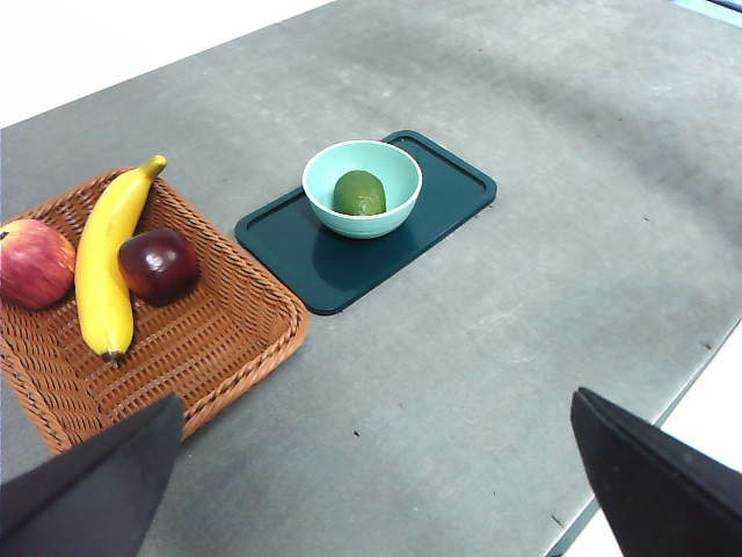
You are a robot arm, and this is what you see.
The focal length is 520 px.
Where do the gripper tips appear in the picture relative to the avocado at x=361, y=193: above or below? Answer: Below
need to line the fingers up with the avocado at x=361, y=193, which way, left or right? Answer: Left
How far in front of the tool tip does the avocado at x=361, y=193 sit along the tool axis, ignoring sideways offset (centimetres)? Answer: 40.6 cm
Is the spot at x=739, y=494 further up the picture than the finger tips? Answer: No
